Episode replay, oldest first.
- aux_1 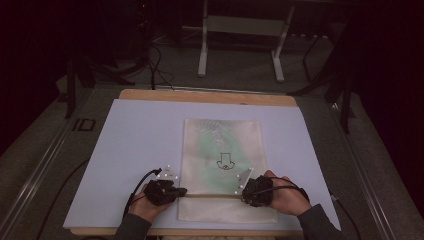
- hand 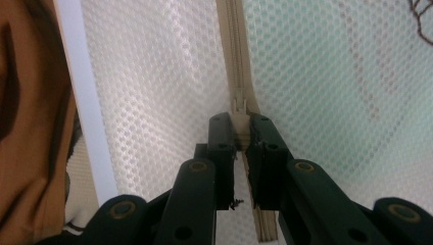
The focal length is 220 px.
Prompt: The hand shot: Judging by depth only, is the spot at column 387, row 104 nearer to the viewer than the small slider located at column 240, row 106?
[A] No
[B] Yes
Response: [A] No

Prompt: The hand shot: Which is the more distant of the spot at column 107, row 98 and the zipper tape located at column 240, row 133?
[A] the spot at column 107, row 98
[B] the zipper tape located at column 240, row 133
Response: [A] the spot at column 107, row 98

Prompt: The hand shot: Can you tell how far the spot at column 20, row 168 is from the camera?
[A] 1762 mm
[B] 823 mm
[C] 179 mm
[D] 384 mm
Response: [C] 179 mm

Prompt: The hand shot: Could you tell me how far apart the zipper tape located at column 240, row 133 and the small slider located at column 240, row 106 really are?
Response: 14 mm

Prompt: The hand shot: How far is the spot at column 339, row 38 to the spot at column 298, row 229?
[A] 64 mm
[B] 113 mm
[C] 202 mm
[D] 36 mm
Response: [B] 113 mm

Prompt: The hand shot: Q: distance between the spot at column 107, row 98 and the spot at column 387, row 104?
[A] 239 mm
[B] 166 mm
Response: [B] 166 mm

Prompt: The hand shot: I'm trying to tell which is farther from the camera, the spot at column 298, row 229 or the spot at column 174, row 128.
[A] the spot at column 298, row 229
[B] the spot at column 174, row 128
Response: [B] the spot at column 174, row 128

